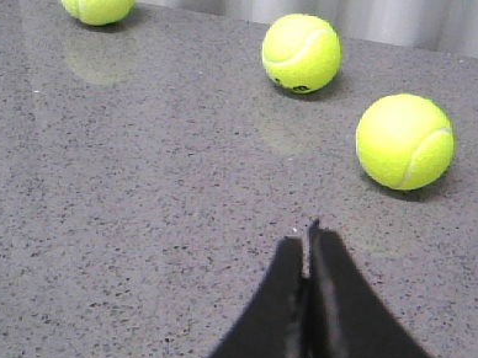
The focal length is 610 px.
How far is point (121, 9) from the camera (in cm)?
57.1
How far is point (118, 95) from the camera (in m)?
0.49
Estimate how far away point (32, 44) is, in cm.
53.4
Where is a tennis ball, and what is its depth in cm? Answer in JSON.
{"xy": [405, 143], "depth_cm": 39.5}
